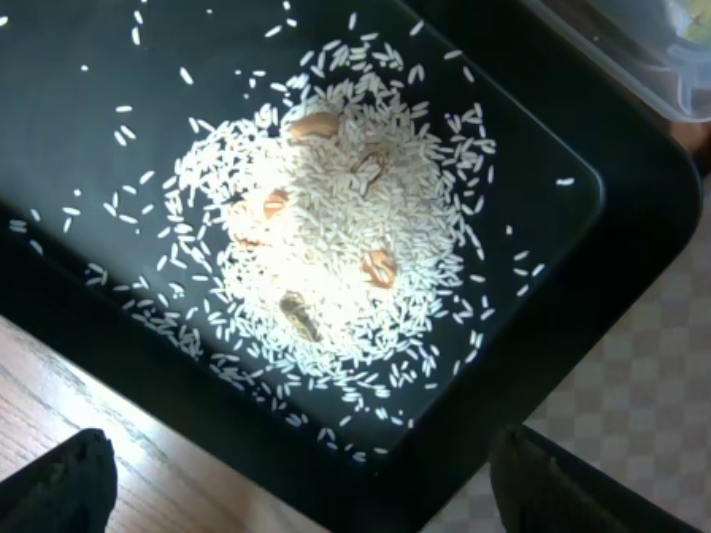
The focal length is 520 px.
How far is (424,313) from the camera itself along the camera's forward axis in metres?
0.225

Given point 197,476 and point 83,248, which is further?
point 197,476

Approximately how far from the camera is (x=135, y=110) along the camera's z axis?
0.635 ft

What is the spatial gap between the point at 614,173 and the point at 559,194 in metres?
0.021

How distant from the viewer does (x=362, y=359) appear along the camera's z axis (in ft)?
0.744

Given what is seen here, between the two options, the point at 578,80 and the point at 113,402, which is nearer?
the point at 578,80

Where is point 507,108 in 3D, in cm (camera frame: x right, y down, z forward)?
(5.9, -6.2, 21.1)

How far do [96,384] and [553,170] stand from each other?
0.216 m

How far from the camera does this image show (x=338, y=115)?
202 mm

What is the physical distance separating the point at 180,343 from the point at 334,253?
7.7 centimetres

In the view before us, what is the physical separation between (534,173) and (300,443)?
152mm

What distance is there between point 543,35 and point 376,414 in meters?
0.163

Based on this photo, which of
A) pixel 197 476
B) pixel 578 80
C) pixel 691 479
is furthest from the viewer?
pixel 691 479

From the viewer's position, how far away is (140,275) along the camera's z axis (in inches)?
8.16

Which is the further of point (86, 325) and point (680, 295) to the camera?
point (680, 295)

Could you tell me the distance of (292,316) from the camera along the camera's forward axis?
21.6 centimetres

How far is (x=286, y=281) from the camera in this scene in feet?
0.694

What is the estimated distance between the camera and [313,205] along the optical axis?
0.204 metres

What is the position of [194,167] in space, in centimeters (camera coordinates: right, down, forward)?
(-6.4, -4.0, 20.0)

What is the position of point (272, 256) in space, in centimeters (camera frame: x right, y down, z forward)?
(-3.4, -0.4, 20.9)

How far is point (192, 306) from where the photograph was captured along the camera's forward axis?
8.38 inches

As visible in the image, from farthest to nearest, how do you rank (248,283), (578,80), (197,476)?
1. (197,476)
2. (248,283)
3. (578,80)

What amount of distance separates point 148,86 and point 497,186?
0.145 metres
